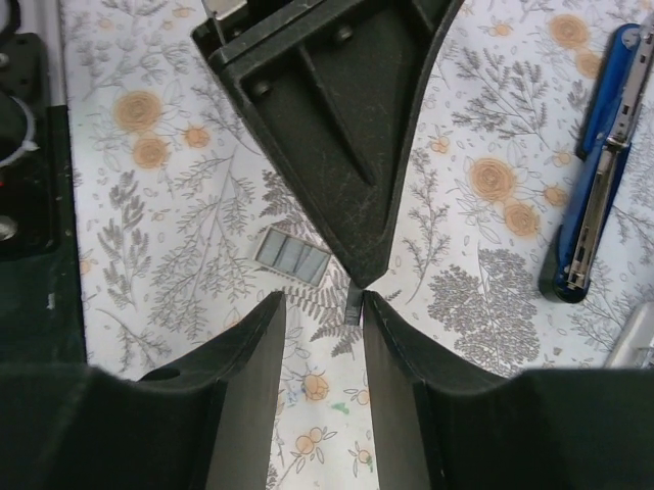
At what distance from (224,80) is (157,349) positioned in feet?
0.769

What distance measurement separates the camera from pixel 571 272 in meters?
0.290

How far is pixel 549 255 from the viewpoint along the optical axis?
321mm

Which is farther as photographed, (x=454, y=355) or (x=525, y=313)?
(x=525, y=313)

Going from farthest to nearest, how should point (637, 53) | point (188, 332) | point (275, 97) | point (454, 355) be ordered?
point (637, 53), point (188, 332), point (275, 97), point (454, 355)

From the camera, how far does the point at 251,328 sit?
10.4 cm

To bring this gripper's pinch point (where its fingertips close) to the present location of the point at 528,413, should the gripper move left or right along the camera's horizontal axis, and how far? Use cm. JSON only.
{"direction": "right", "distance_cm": 1.9}

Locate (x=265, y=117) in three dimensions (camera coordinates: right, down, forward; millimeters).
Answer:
(-19, -41, 123)

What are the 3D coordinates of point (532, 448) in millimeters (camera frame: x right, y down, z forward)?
(18, 17, 34)

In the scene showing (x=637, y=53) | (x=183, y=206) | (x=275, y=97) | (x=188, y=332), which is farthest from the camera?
(x=637, y=53)

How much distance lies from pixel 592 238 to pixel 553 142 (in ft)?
0.326

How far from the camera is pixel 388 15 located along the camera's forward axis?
0.126m

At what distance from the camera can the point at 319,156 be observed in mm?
129

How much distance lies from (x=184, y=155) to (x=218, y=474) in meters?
0.300

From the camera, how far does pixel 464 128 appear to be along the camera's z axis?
0.348 metres

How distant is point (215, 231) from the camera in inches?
12.30

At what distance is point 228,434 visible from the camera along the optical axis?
2.60 inches

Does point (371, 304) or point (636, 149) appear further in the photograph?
point (636, 149)

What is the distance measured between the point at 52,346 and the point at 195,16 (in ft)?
0.992

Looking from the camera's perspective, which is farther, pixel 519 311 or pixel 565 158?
pixel 565 158

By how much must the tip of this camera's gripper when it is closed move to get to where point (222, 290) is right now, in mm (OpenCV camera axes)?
(-78, 12, 152)

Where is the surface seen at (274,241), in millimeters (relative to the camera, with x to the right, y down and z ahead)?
(-40, -6, 304)

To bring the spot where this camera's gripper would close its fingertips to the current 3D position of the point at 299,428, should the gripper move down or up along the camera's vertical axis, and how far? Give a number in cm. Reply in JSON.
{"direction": "down", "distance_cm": 10.6}

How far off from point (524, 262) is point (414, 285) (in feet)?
0.304

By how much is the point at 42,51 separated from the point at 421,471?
1.410 ft

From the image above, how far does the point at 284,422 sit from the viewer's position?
280 mm

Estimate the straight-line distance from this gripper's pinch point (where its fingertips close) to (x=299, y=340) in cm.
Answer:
15.5
